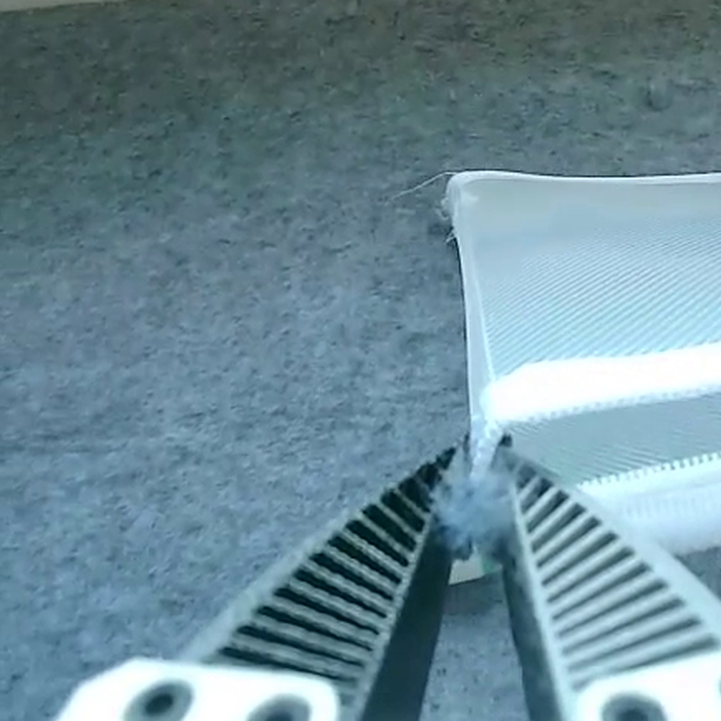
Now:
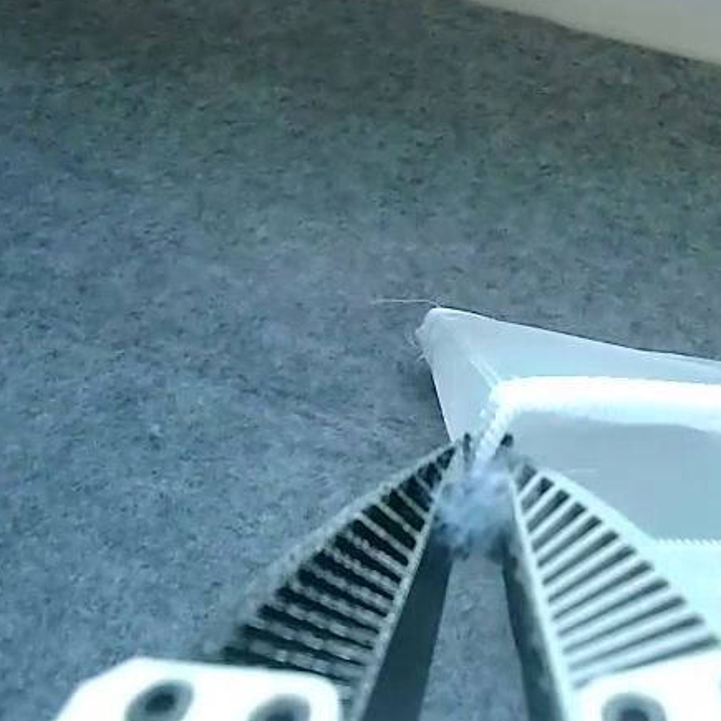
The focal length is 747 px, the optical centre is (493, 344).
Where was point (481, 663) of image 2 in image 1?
hidden
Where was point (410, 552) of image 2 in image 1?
on the gripper
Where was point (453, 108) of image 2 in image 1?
[176, 92]
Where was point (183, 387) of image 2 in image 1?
out of view
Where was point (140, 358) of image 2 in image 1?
out of view
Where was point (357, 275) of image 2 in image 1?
[109, 286]
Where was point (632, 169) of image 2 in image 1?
[385, 87]
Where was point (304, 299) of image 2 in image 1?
[52, 330]
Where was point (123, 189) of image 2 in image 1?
out of view
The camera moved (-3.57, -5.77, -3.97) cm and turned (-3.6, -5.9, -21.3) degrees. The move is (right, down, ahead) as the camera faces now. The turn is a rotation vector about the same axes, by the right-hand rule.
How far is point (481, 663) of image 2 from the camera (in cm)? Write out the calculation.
In image 1: hidden, so can't triangulate
Estimated depth: about 26.5 cm
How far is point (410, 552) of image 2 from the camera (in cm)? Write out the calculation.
In image 1: it moves with the camera, so can't triangulate
Estimated depth: about 10.5 cm
